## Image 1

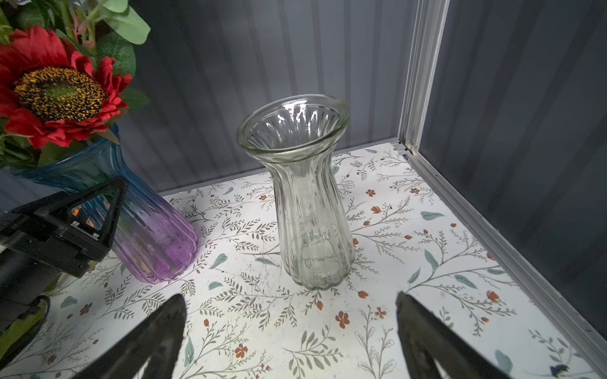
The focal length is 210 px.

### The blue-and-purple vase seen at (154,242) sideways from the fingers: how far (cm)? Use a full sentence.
Measured left/right from the fingertips, the blue-and-purple vase seen at (154,242) sits 19.4 cm left.

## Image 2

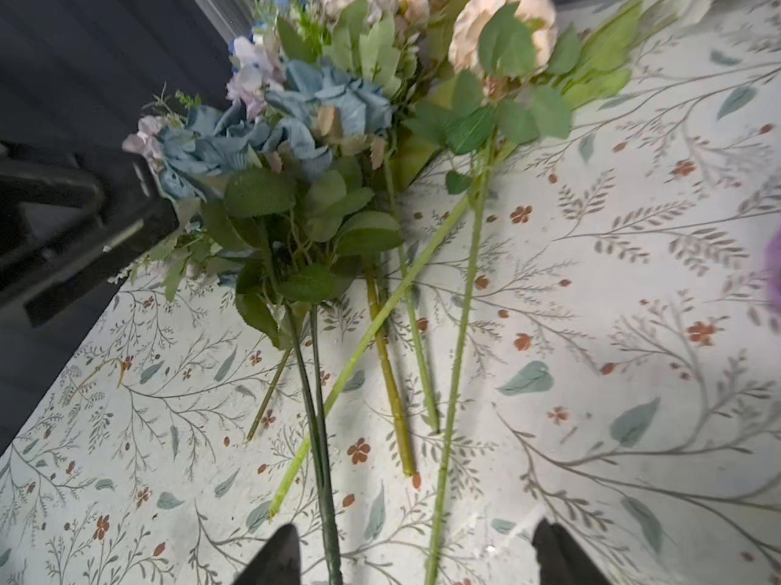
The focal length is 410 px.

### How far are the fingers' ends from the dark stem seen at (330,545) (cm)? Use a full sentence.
Measured from the fingertips, the dark stem seen at (330,545) is 16.3 cm away.

